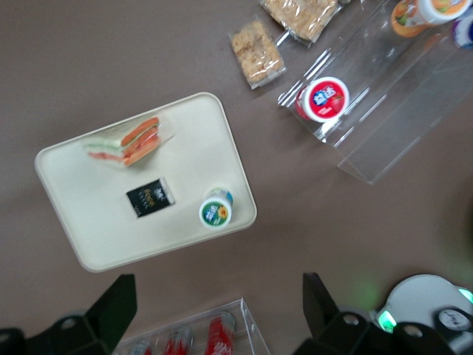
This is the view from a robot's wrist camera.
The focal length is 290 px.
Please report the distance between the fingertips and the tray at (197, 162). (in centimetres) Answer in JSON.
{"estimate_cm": 39.9}
